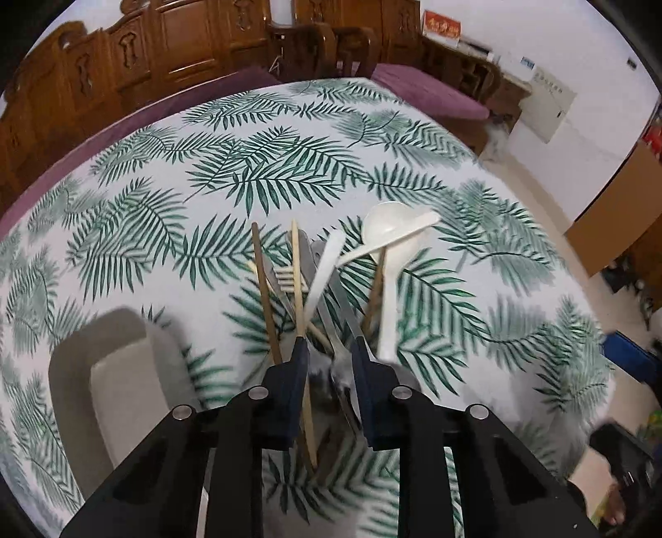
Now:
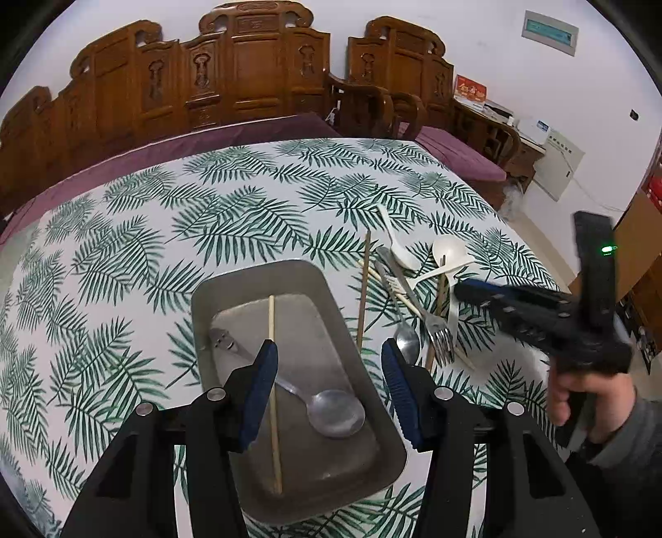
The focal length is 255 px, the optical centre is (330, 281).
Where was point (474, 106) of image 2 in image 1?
[447, 42]
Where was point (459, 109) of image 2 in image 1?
[428, 45]
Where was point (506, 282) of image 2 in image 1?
[490, 268]
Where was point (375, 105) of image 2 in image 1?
[317, 44]
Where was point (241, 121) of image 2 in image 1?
[176, 92]
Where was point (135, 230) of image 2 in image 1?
[42, 264]
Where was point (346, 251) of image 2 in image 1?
[227, 255]
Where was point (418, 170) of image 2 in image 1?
[364, 110]
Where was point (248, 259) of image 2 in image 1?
[118, 287]
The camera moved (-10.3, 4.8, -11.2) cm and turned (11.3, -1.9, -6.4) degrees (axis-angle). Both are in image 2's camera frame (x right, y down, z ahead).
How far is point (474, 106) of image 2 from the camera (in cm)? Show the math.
In image 1: (447, 42)
Lens distortion: too large to triangulate
Estimated depth ≈ 119.4 cm
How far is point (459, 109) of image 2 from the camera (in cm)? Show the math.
In image 1: (428, 45)
Lens distortion: too large to triangulate
Estimated depth ≈ 113.1 cm
